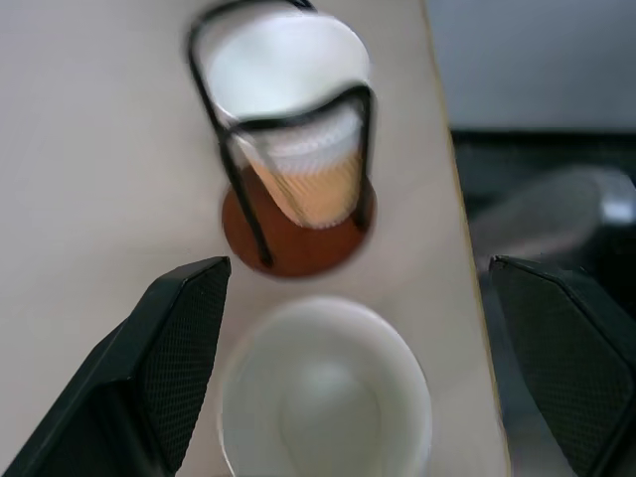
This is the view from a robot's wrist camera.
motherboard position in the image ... Can't see any motherboard.
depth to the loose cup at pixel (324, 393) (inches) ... 8.1
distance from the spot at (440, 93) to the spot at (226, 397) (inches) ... 11.2
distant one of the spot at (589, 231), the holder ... spot at (589, 231)
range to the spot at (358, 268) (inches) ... 9.9
